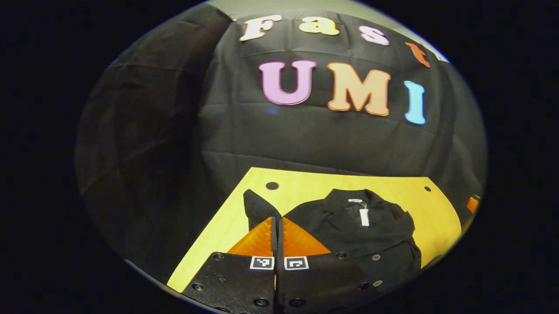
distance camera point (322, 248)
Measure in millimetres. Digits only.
77

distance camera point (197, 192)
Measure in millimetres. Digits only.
762

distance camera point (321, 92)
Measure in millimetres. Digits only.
560

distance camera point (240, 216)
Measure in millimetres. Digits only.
345

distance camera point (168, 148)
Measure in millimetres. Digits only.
484

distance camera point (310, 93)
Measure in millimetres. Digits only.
579

